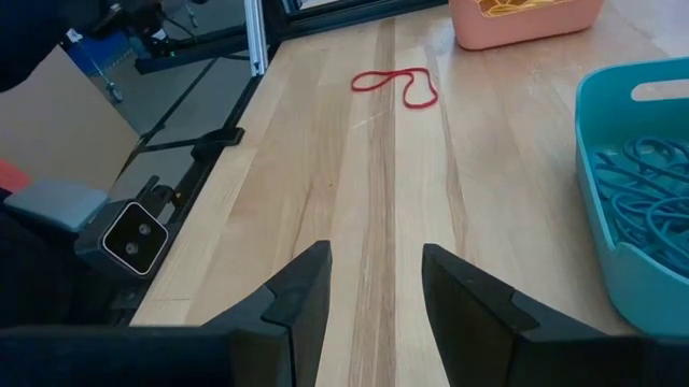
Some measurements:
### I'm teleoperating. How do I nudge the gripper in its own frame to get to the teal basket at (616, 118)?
right by 15.9 centimetres, up by 2.6 centimetres and forward by 12.4 centimetres

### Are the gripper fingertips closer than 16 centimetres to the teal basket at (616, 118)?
no

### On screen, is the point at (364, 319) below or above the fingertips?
below

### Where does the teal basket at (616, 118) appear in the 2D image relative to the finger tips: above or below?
above

